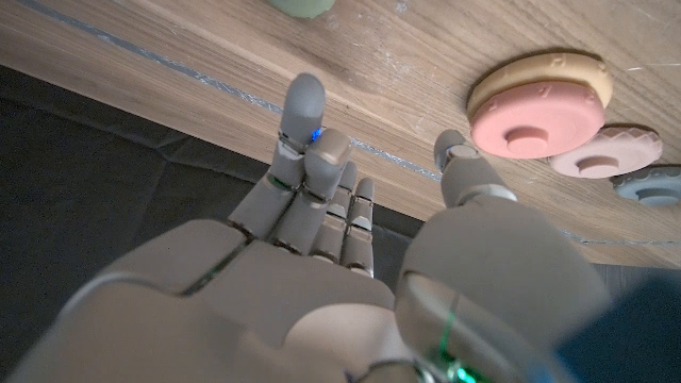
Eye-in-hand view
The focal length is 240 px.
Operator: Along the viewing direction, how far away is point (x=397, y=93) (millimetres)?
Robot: ~233 millimetres
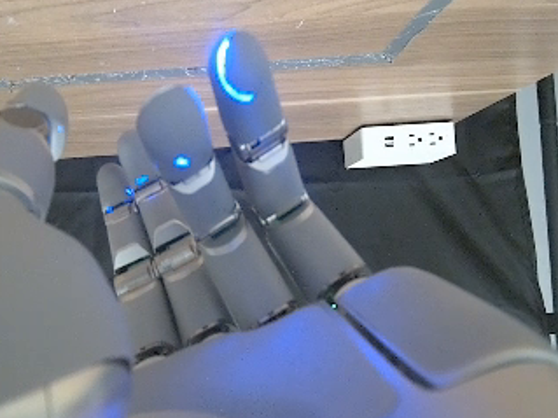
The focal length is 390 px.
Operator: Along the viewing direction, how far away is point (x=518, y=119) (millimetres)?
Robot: ~679 millimetres
